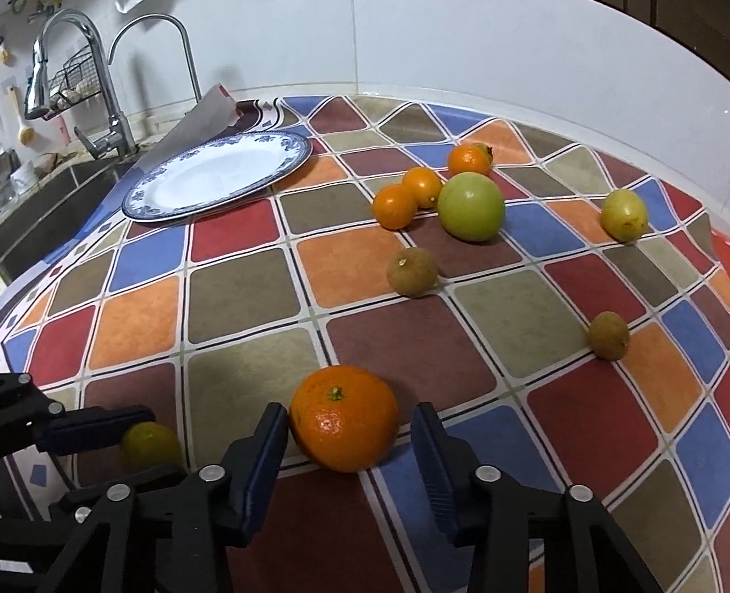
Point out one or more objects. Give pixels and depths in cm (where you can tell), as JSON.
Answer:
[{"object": "sink", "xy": [50, 205]}, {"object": "green fruit", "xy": [152, 443], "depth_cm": 9.9}, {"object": "large orange", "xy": [345, 418], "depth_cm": 10.3}]

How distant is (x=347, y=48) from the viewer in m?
0.35

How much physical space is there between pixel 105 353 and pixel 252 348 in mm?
102

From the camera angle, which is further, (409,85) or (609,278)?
(409,85)

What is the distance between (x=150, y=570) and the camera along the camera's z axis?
43 mm

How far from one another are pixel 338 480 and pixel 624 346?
0.16 m

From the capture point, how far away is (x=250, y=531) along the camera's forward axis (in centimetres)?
5.9

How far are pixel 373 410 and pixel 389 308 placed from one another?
78mm

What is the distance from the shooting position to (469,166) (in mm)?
255

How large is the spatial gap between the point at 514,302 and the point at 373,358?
0.09 meters

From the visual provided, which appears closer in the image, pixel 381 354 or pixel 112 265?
pixel 381 354

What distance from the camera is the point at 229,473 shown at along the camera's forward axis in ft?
0.23

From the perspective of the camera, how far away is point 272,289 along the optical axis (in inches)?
7.44

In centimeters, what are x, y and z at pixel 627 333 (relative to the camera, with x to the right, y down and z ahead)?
(14.3, 1.7, 13.7)

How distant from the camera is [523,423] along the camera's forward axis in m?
0.13

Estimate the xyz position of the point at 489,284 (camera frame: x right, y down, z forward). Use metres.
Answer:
(0.075, -0.008, 0.190)

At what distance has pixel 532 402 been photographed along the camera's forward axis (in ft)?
0.45

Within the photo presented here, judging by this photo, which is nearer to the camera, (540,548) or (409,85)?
(540,548)
